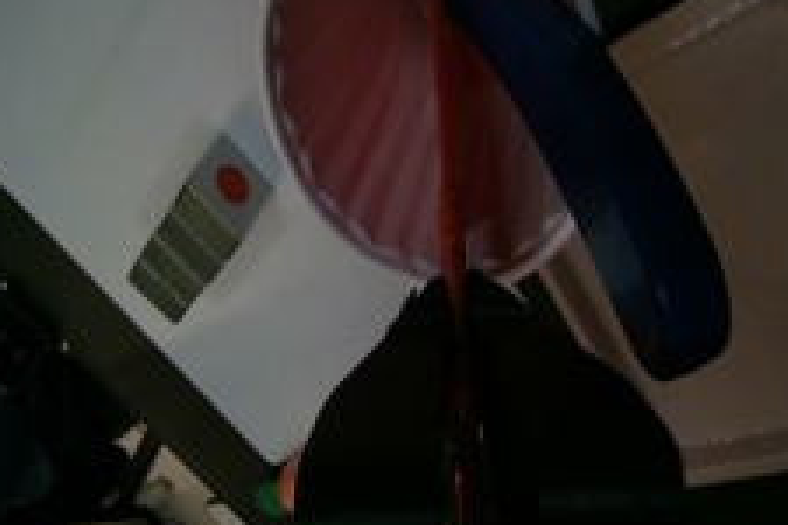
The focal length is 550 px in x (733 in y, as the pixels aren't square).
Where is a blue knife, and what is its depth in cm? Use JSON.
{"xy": [611, 183], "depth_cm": 11.6}
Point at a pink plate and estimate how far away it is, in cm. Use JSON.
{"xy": [768, 148], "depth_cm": 24.8}
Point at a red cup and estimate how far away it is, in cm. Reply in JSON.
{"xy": [365, 92], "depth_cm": 21.2}
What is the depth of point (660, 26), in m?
0.23
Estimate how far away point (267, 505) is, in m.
0.51
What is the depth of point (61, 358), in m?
0.50
